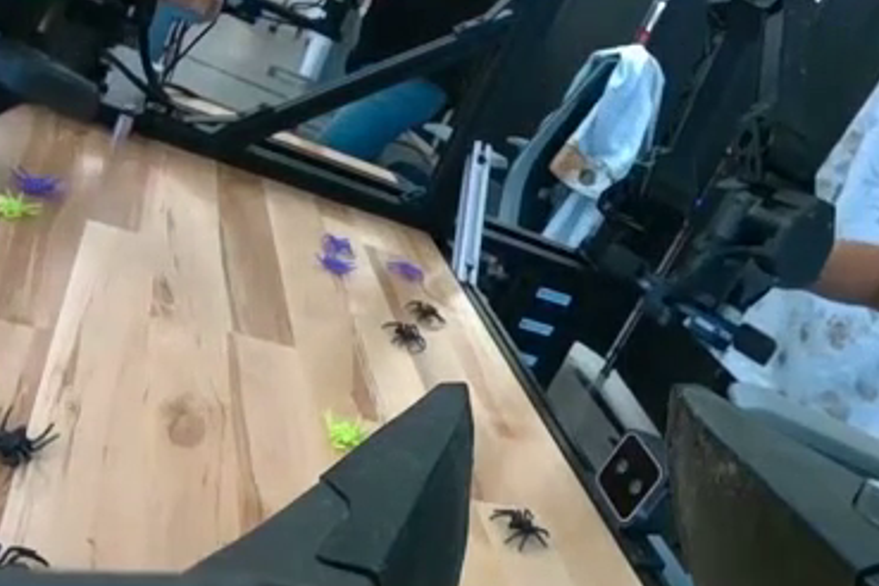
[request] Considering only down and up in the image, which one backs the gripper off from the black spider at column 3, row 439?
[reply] up
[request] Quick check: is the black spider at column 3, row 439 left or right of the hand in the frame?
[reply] left
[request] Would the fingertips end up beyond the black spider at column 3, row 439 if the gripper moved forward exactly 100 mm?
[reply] no
